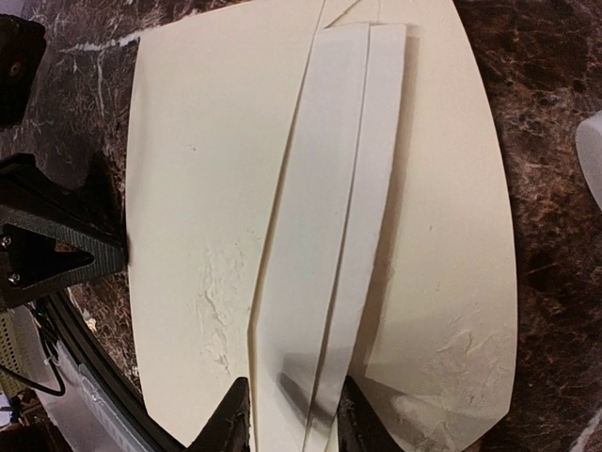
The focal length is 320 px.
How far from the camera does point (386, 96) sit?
0.073 meters

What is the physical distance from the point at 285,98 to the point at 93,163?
0.128 m

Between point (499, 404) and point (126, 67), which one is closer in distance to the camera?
point (499, 404)

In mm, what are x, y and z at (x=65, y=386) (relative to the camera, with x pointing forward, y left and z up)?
(287, 272, -191)

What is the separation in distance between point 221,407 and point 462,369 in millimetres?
65

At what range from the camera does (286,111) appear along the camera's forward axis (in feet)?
0.292

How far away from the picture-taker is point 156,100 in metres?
0.119

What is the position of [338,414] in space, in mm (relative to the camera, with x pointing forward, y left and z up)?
(88, -14, -58)

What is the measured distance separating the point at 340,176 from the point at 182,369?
0.118 m

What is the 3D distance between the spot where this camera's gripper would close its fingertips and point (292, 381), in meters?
0.008

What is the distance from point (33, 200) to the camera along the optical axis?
117 millimetres

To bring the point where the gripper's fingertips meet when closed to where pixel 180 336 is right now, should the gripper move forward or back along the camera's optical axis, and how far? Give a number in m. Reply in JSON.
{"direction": "forward", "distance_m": 0.040}

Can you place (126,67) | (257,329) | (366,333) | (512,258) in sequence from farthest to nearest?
1. (126,67)
2. (257,329)
3. (366,333)
4. (512,258)

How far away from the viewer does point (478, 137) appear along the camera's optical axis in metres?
0.065

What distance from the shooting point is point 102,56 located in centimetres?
14.1

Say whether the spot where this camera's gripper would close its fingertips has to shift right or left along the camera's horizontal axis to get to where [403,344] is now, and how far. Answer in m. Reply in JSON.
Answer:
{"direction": "right", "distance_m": 0.030}

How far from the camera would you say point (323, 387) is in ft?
0.311

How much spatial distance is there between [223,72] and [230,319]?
0.087m

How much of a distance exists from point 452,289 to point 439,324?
10 millimetres

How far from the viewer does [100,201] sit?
0.156 meters

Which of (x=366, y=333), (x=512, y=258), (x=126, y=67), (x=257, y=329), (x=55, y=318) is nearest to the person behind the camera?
(x=512, y=258)

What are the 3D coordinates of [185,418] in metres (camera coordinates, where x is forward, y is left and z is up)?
(0.147, 0.058, -0.104)

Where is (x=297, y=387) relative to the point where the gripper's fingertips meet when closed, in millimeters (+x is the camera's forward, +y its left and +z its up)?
(7, -1, -3)

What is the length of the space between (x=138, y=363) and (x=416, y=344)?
0.157m

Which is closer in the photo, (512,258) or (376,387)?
(512,258)

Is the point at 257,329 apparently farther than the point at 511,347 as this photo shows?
Yes

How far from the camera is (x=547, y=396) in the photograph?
62 millimetres
